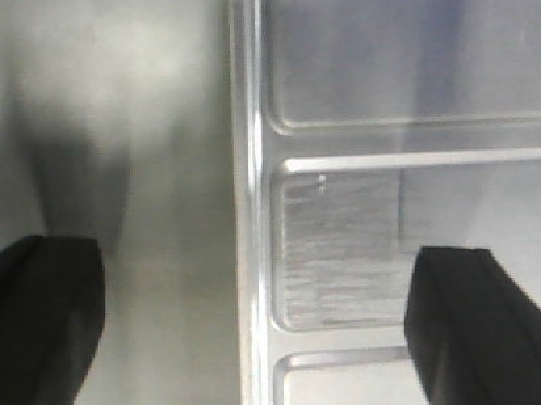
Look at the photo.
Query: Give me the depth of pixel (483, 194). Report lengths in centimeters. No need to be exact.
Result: about 14 cm
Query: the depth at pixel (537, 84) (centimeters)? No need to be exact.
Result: about 13 cm
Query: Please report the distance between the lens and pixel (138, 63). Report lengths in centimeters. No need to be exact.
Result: about 13 cm
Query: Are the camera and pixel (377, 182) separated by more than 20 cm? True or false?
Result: false
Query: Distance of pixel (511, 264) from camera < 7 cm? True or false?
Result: false
